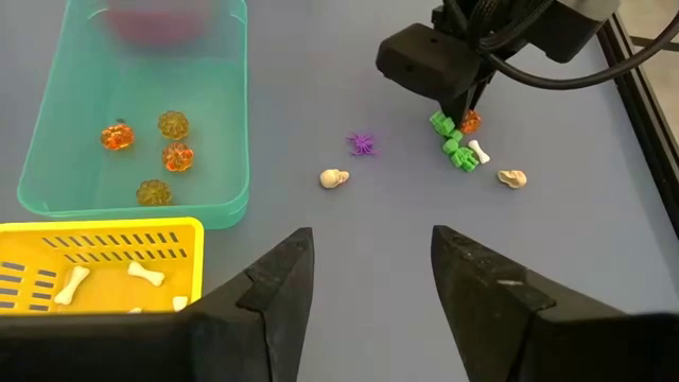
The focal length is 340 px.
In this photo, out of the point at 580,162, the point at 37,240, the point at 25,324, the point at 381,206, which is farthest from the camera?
the point at 580,162

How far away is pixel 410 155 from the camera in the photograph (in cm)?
31.6

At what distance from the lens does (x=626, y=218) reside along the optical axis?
0.324 meters

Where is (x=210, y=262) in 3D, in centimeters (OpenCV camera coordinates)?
(-9.3, 5.2, 25.3)

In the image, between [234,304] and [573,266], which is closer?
[234,304]

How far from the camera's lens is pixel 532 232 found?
0.301 metres

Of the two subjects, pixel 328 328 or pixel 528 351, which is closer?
pixel 528 351

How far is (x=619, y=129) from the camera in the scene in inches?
14.62

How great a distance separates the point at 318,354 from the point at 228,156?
0.171 m

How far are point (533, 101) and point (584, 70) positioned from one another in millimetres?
99

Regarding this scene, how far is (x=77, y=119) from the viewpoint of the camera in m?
0.251

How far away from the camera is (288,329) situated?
2.83 inches

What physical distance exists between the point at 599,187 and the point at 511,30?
0.670 feet

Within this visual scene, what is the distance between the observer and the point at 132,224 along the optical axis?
0.200m

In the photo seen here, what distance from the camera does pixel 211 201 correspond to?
0.894ft

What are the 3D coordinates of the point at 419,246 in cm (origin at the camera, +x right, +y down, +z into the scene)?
(6.7, 4.5, 28.1)

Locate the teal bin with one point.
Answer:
(138,202)

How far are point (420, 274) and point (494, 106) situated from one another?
0.201m
